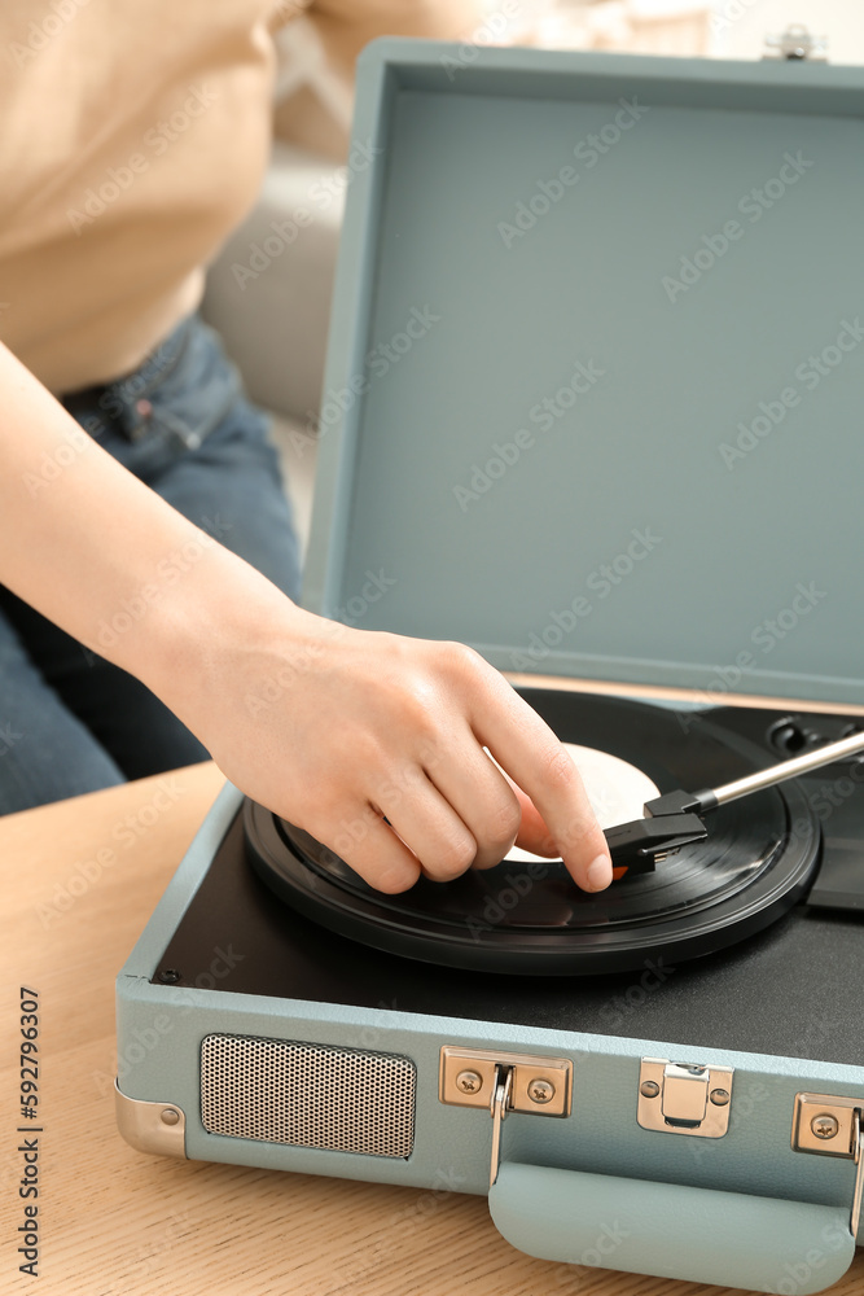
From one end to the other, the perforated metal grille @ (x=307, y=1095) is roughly 0.084 metres.
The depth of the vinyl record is 0.784 metres.
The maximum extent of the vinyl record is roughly 0.226 metres.
